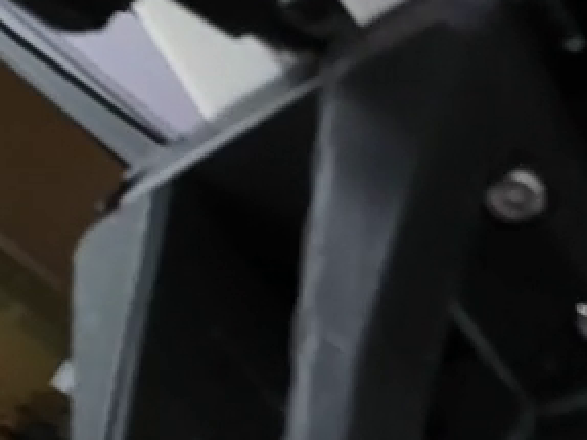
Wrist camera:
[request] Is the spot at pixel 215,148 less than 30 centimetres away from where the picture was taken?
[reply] yep
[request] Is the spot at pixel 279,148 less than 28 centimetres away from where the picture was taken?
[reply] yep
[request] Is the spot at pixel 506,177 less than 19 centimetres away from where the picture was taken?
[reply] yep
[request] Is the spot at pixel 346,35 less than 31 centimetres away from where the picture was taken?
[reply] yep
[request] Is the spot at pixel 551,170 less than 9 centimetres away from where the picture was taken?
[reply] nope
